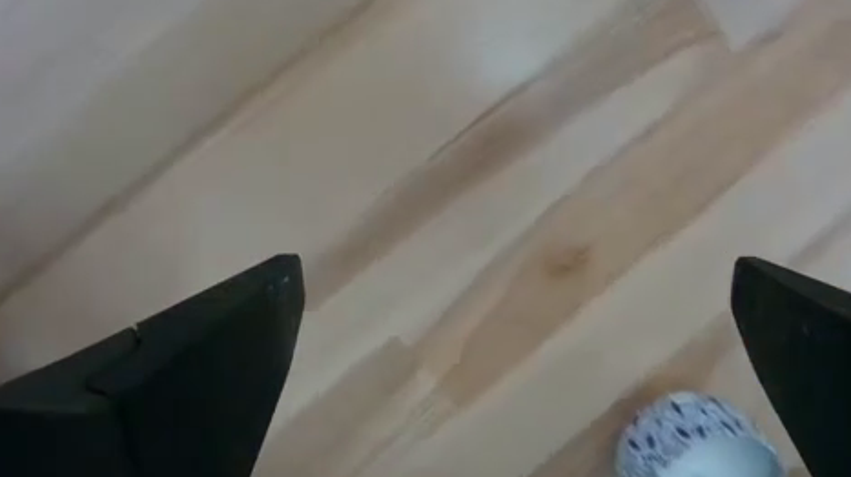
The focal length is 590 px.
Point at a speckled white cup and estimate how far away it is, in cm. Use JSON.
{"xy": [697, 456], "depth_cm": 22.0}
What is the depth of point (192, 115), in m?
0.191
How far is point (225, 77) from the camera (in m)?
0.191
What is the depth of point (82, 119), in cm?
18.5
